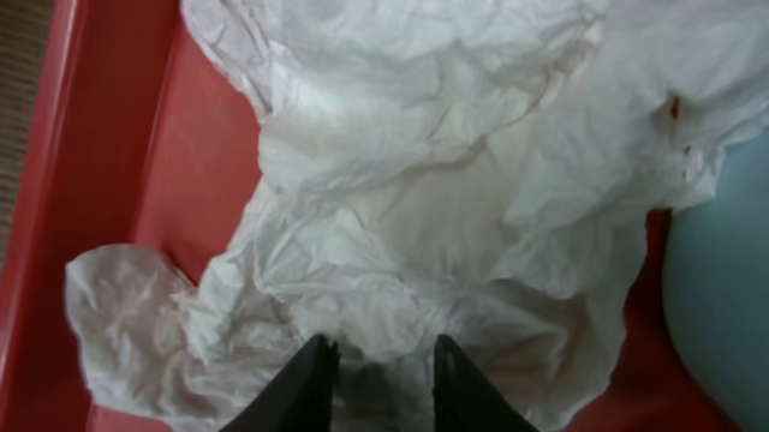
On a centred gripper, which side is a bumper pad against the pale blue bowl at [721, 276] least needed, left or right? Left
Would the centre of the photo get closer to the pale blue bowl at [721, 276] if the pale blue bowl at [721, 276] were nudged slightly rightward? No
